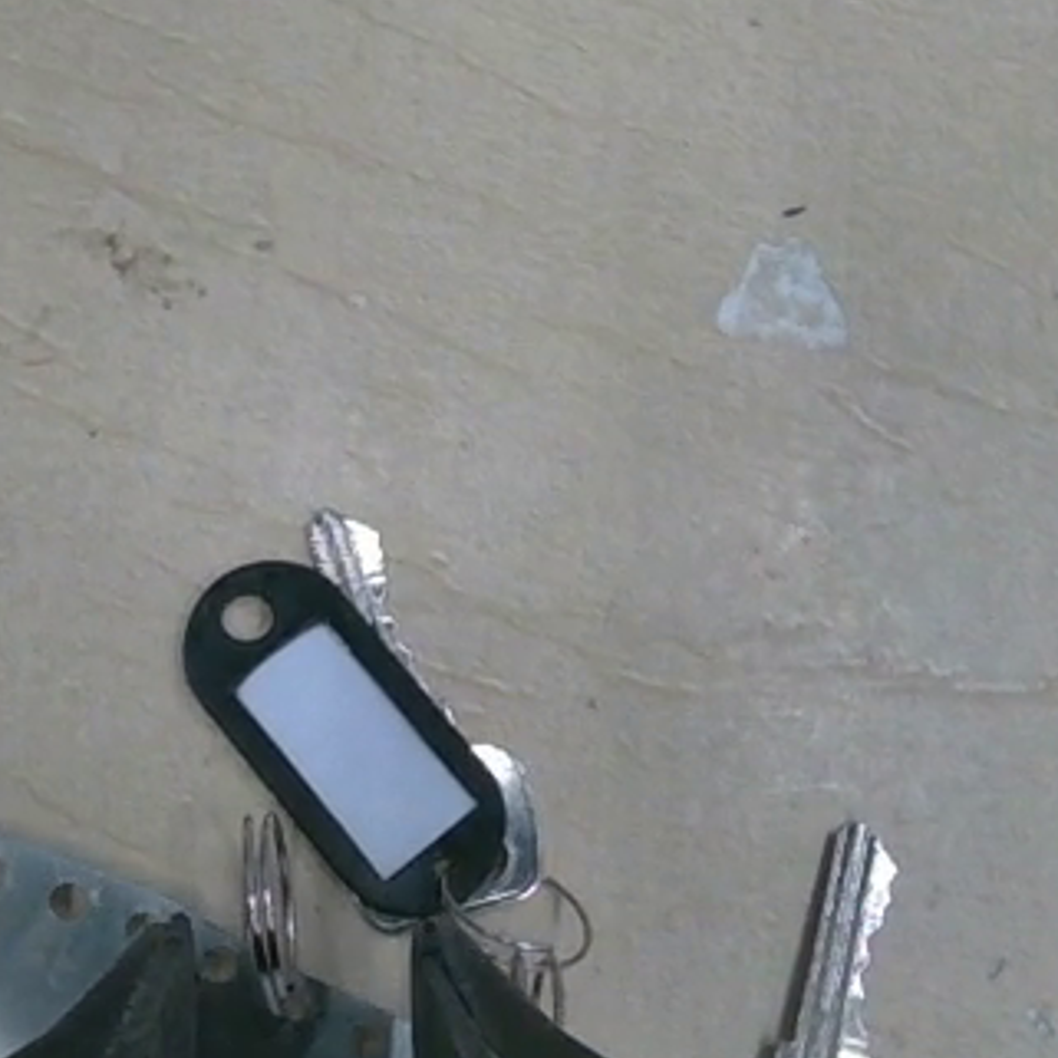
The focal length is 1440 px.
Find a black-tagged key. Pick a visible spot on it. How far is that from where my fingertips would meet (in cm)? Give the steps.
Where the fingertips would meet: at (304, 913), depth: about 14.8 cm
Black-tagged key: at (321, 706), depth: about 17.3 cm
Forward = object depth - fingertip depth = 17.3 - 14.8 = 2.5 cm
Right of the fingertips: about 0.2 cm
Down from the fingertips: about -2.0 cm
Distance = sqrt(forward^2 + right^2 + down^2) = sqrt(2.5^2 + 0.2^2 + (-2.0)^2) = 3.2 cm
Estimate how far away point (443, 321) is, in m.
0.19
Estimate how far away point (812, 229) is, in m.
0.20
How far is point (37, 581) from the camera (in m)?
0.18
